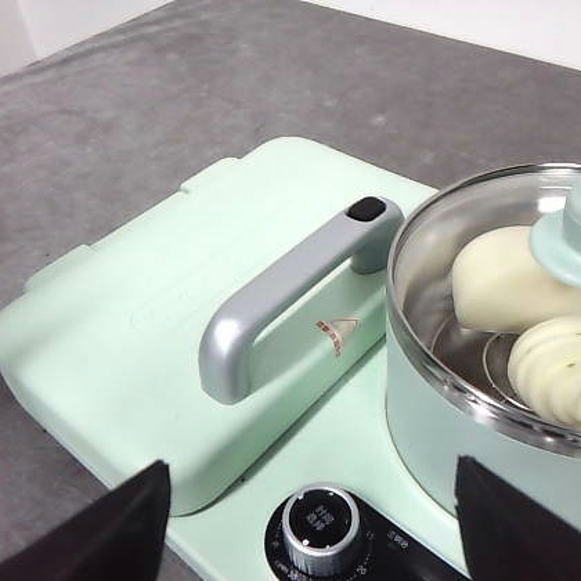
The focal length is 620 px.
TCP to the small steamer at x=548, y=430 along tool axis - 3in
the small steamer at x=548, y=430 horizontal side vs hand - right
